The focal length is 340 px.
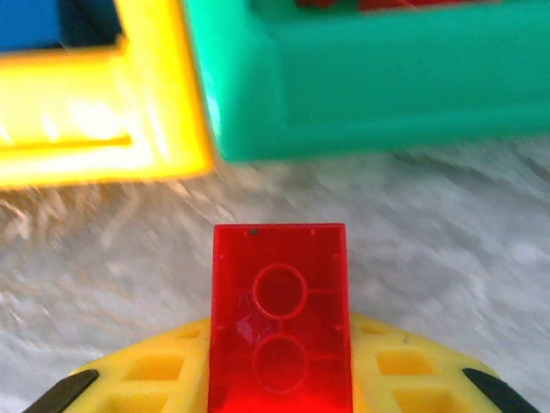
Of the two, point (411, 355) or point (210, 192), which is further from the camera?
point (210, 192)

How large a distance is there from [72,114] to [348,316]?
71 millimetres

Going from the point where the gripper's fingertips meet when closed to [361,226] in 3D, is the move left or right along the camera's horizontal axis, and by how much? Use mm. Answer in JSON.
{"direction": "right", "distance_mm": 25}

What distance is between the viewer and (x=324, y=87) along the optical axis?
67 millimetres

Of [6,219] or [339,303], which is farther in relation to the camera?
[6,219]

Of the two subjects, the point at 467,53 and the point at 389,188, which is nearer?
the point at 467,53

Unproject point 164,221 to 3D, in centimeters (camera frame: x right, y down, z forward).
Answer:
(-3.5, 0.5, 10.6)

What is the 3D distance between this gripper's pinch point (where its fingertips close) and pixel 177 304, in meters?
0.032

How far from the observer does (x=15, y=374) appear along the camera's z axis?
0.099m

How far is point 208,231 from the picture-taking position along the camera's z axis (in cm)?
10.5

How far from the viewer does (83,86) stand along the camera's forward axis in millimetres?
66

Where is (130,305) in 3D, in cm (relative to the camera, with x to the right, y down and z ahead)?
(-4.4, 3.0, 10.1)

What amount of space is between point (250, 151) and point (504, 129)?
5.7cm

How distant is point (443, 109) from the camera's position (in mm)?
71

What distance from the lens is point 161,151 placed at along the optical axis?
72 millimetres

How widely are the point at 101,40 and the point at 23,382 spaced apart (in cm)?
10.4

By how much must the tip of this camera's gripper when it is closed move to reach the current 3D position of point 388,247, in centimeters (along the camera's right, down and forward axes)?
(3.3, -2.3, 0.8)

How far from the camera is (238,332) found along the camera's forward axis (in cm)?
7.1

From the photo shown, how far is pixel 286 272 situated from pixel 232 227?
15mm

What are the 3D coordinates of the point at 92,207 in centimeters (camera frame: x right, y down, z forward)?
(-6.0, 0.0, 10.9)

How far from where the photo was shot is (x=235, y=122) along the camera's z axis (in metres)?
0.068

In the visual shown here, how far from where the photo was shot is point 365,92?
0.068m

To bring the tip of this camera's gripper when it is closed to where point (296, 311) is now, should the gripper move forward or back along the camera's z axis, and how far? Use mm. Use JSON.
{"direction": "back", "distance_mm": 24}

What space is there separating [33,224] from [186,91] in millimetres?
80
